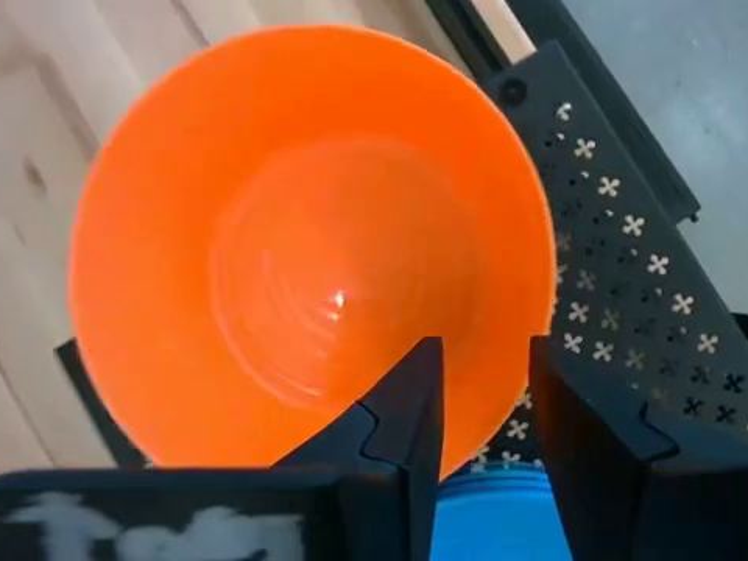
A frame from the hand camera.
Pointing the fingers straight at the orange mini bowl at (315, 223) calls for a shift of five centimetres to the left and two centimetres up.
From the viewpoint of this photo, the orange mini bowl at (315, 223) is sixteen centimetres away.
